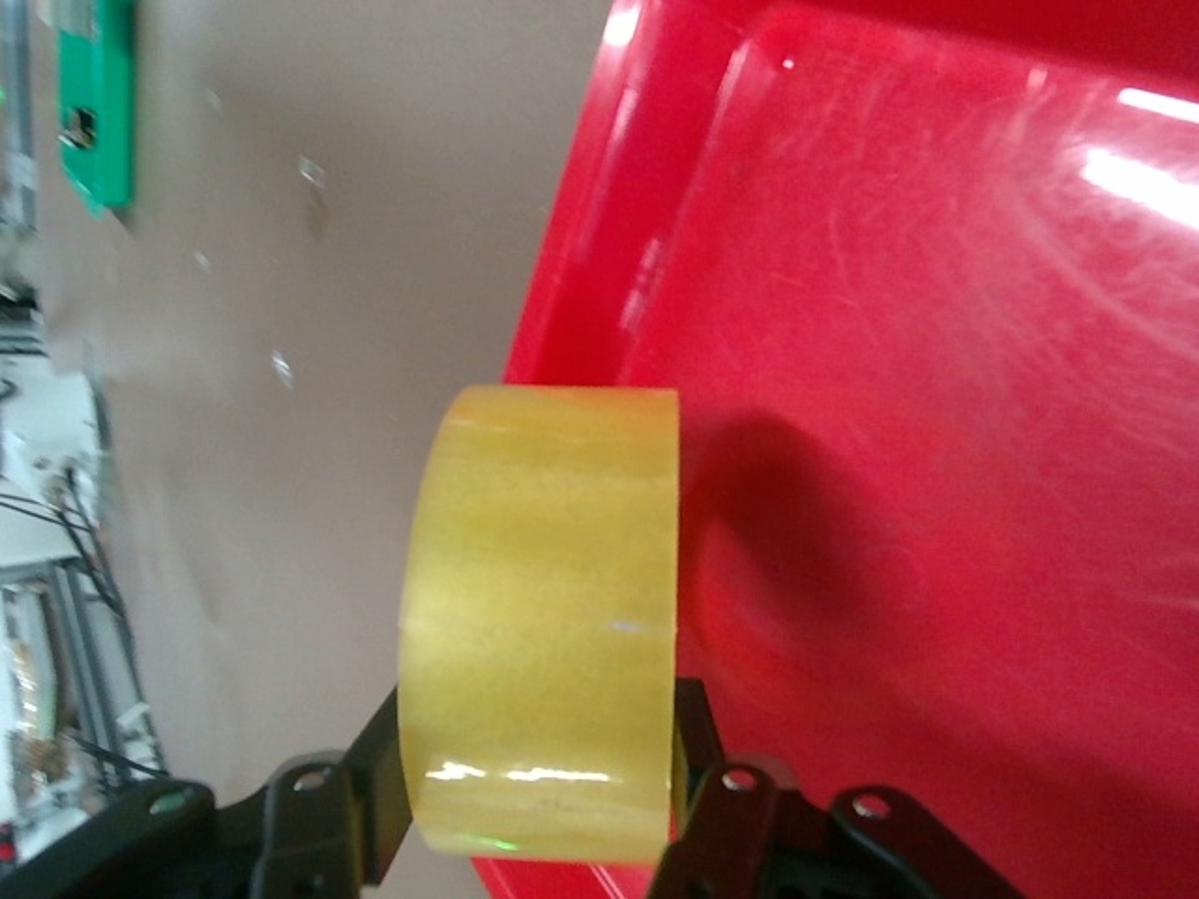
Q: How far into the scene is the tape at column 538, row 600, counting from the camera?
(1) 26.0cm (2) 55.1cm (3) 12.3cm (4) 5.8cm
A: 3
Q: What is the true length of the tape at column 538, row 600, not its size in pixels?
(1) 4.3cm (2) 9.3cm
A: 2
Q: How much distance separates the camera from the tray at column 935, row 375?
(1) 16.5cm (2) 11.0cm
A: 1
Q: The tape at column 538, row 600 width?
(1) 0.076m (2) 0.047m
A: 2
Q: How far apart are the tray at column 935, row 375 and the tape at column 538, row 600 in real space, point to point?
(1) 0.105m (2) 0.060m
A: 1
